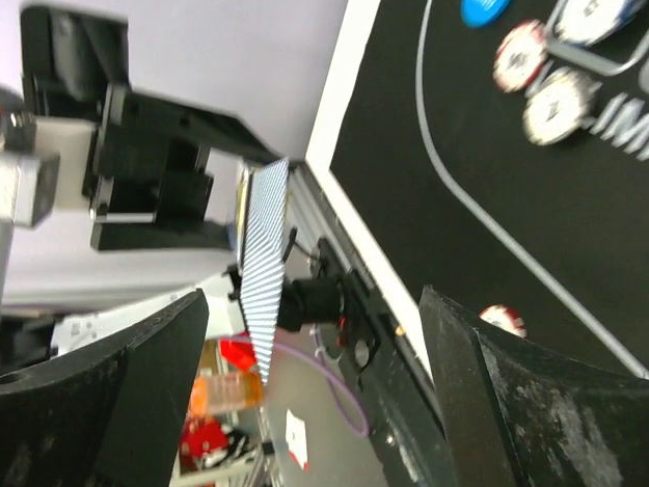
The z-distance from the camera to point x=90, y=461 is 7.8 cm.
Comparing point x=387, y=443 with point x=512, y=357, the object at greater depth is point x=387, y=443.
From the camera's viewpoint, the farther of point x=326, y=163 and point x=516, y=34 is point x=326, y=163.
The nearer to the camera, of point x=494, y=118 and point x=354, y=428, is point x=494, y=118.
